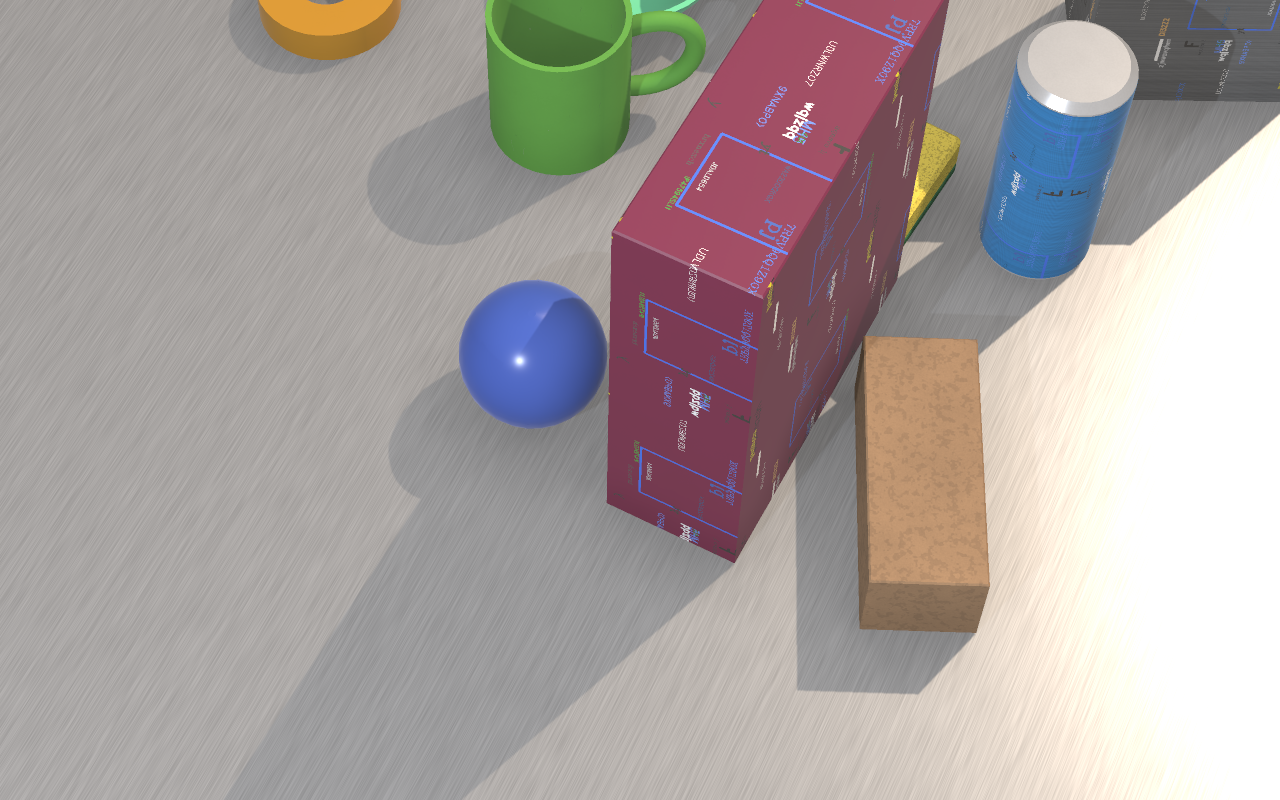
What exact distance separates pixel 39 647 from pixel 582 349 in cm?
26.8

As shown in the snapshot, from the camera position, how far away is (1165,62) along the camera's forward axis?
125.7cm

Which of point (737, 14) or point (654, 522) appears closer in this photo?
point (654, 522)

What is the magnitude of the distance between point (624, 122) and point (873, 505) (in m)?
0.253

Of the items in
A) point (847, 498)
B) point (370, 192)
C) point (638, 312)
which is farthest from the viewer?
point (370, 192)

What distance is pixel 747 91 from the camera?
1.012 meters

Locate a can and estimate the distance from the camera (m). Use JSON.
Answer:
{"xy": [1057, 147], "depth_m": 1.134}

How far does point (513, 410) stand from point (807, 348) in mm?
139

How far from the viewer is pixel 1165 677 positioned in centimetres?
111.9

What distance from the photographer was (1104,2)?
1.219 m

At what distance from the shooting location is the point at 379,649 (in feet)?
3.670

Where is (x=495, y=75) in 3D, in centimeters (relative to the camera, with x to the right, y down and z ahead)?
(-6.8, -15.2, 121.3)

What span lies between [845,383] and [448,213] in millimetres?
209

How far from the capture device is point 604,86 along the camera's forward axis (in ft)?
3.954

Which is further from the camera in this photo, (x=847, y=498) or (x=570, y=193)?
(x=570, y=193)

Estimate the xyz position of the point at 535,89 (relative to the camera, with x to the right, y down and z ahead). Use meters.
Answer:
(-0.048, -0.144, 1.198)

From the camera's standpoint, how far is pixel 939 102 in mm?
1280

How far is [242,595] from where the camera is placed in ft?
3.711
